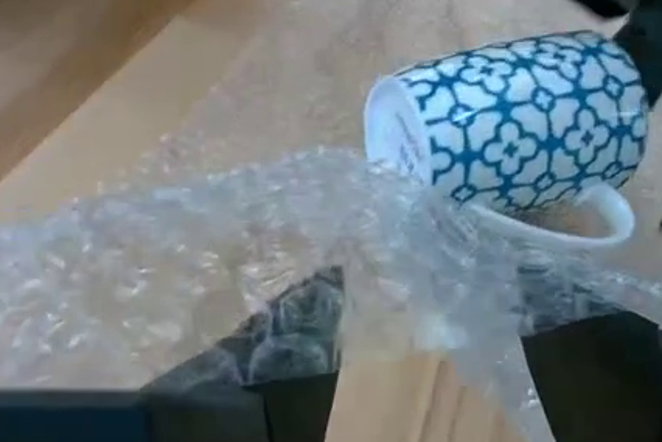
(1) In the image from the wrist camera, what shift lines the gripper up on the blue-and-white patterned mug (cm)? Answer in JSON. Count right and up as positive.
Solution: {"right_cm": 4.3, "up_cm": 1.3}
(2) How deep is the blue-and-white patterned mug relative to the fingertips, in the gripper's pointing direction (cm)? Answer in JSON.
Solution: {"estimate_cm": 11.7}
